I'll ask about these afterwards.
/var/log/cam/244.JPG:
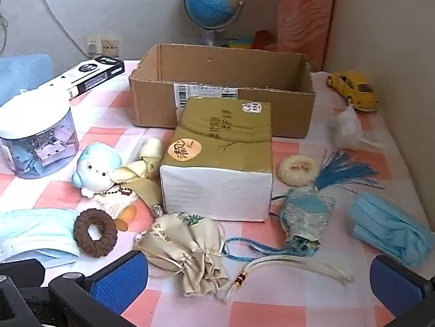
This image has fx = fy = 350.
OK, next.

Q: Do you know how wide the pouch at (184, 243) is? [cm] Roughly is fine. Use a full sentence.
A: Measured across, the pouch at (184, 243) comes to 5 cm.
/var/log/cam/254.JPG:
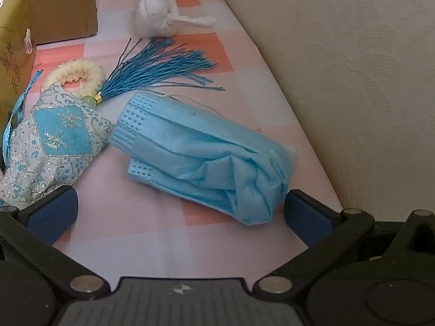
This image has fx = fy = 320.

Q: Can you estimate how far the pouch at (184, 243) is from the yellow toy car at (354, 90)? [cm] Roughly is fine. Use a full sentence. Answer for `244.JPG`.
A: A straight line from the yellow toy car at (354, 90) to the pouch at (184, 243) would be 37 cm long.
